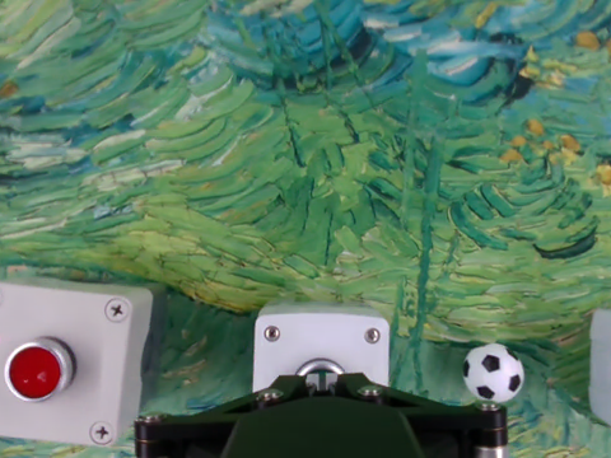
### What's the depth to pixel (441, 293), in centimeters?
Around 36.7 cm

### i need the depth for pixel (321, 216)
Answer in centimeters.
Around 36.7 cm

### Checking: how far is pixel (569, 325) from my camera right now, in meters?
Around 0.367 m

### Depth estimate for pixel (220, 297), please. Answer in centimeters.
Around 36.5 cm

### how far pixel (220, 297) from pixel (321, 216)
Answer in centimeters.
Around 8.2 cm

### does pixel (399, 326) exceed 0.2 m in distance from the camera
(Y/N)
Y

